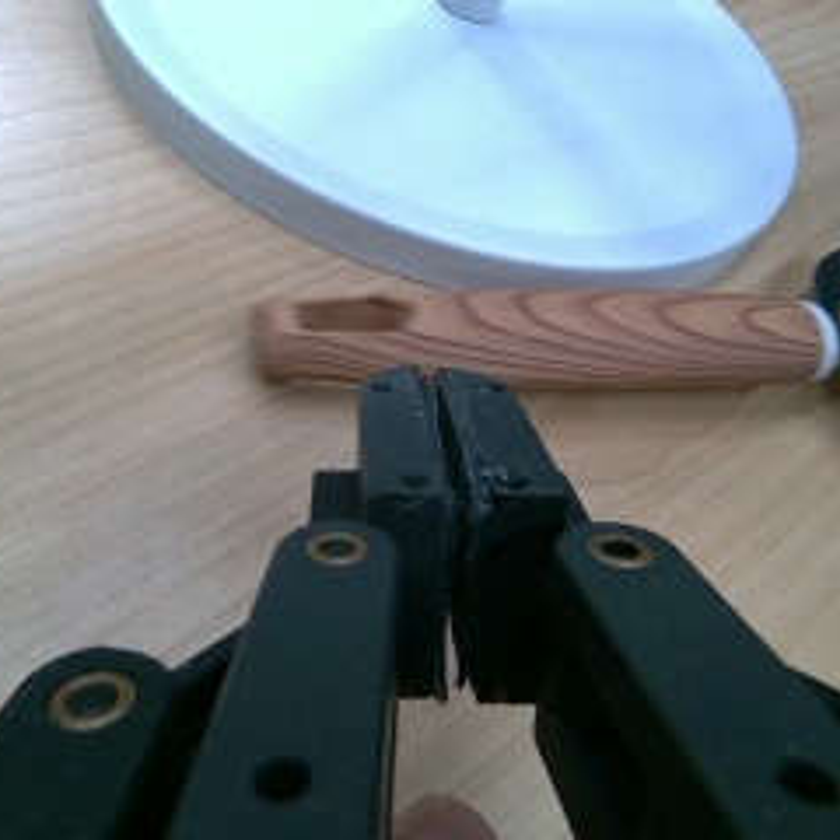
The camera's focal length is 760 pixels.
What's the depth of the wooden handle at (x=540, y=341) in this frame? (in inches) 5.6 in
open gripper how much for the wooden handle at (x=540, y=341)? (in inches) 0.7 in
